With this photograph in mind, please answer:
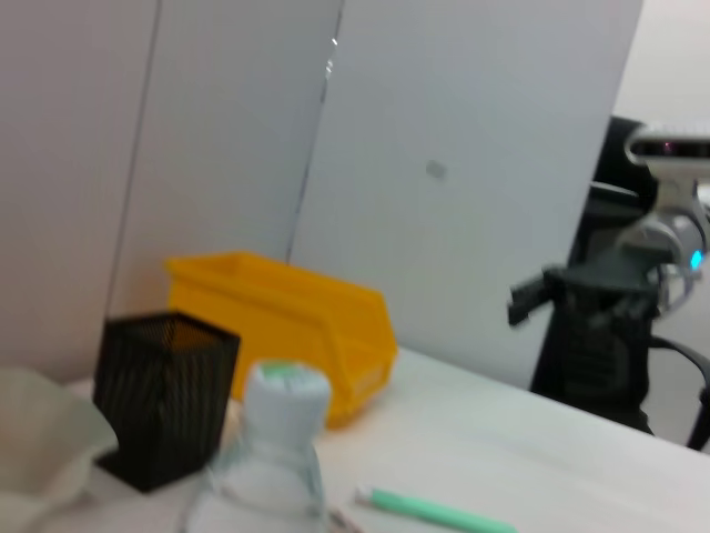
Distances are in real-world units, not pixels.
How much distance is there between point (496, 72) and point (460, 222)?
20.4 cm

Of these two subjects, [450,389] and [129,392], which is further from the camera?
[450,389]

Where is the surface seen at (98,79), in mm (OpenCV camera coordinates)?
(-213, -163, 585)

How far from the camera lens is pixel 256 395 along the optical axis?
243mm

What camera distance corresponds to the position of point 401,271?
0.979 meters

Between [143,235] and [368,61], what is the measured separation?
442 mm

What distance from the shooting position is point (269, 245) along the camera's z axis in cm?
96.0

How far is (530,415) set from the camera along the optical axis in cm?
80.5

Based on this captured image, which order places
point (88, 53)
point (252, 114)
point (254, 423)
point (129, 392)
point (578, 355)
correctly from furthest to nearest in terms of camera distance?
point (578, 355), point (252, 114), point (88, 53), point (129, 392), point (254, 423)

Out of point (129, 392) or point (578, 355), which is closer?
point (129, 392)

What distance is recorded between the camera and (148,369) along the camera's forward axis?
459mm

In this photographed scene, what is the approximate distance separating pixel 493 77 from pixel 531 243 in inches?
9.00

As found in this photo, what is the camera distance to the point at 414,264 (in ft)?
3.186

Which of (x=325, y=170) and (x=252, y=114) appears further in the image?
(x=325, y=170)

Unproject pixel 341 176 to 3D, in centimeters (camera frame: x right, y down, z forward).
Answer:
(-0.9, -13.8, 99.3)

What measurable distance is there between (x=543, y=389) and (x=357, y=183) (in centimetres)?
115.5

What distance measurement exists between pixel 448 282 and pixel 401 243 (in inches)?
3.47

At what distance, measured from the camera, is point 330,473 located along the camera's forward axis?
1.831 feet

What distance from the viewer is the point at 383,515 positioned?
51.3cm

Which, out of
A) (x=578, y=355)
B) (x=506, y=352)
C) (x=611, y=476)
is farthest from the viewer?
(x=578, y=355)

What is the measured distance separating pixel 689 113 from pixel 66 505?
2.400 meters

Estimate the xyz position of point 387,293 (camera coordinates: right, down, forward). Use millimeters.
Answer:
(60, 36, 990)

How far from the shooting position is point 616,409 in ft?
6.003
